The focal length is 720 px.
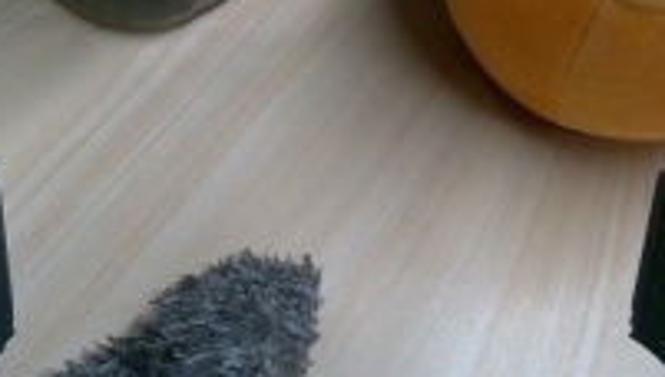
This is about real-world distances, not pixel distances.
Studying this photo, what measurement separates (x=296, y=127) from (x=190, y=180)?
38mm

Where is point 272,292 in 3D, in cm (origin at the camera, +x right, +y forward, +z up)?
(-1.2, 14.4, -2.1)

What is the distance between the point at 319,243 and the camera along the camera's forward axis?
0.618 feet

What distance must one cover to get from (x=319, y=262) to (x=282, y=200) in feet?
0.07

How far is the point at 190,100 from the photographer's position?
0.673ft

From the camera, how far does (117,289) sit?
165mm

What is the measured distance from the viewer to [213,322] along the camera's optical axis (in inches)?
5.21

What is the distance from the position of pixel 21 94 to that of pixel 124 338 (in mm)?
84

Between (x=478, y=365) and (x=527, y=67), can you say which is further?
(x=527, y=67)

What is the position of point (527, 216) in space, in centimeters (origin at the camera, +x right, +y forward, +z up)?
(5.5, 21.3, -0.8)

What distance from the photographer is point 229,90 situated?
8.34 inches

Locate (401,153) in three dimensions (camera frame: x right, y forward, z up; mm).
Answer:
(20, 214, 10)

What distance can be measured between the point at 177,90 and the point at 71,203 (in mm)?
49

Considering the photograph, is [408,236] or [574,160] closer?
[408,236]

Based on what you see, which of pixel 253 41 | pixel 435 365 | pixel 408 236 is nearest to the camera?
pixel 435 365

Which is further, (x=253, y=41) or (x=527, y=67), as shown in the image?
(x=253, y=41)

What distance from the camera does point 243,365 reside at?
12.6 centimetres

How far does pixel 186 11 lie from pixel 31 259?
3.61 inches

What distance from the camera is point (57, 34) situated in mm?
207

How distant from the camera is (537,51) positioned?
0.19 m

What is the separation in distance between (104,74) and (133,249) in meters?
0.06

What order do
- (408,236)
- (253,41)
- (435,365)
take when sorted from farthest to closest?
(253,41) → (408,236) → (435,365)

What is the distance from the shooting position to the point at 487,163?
0.726 feet
